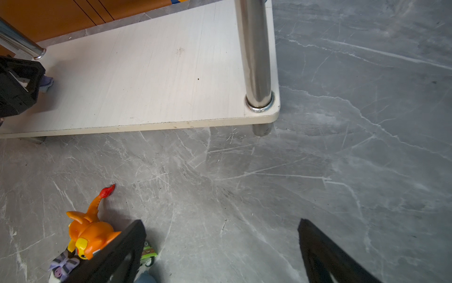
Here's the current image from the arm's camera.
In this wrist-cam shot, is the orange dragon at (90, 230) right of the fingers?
Nope
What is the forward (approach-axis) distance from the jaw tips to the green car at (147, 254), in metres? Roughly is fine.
0.05 metres
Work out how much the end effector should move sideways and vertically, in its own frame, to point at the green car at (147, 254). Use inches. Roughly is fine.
Left: 3 inches, then down: 4 inches
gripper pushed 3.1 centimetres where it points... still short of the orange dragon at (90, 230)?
Yep
